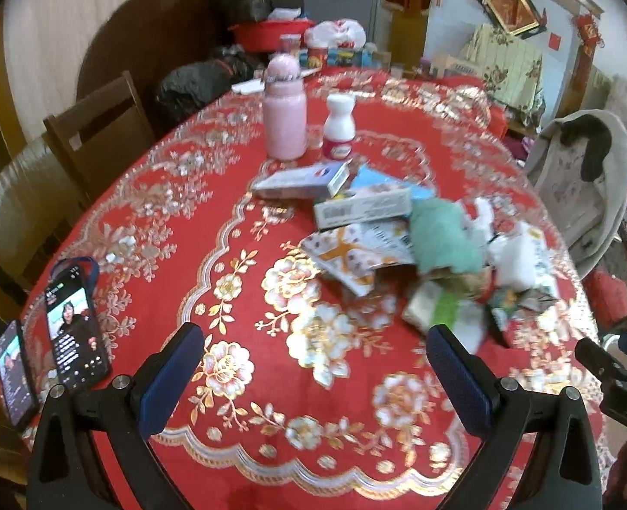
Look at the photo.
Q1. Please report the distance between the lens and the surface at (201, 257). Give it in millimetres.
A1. 279 millimeters

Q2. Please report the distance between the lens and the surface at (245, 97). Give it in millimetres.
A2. 667 millimeters

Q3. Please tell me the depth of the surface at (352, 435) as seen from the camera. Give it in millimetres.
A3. 169 millimeters

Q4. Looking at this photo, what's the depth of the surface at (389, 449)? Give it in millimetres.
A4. 159 millimeters

